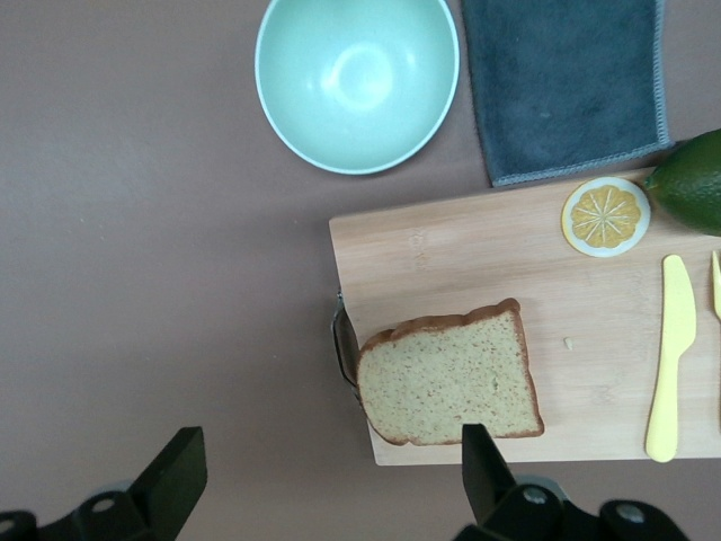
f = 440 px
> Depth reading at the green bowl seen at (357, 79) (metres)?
0.319 metres
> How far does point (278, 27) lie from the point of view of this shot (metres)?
0.289 metres
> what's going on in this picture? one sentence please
a robot gripper is over a grey surface with a wooden cutting board holding a slice of bread, a citrus slice and a yellow knife, with a green fruit at the right edge and a bowl and a folded cloth nearby.
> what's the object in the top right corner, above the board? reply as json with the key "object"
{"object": "dark blue cloth"}
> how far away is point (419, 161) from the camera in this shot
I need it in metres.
0.340 metres
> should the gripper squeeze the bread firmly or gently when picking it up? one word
gently
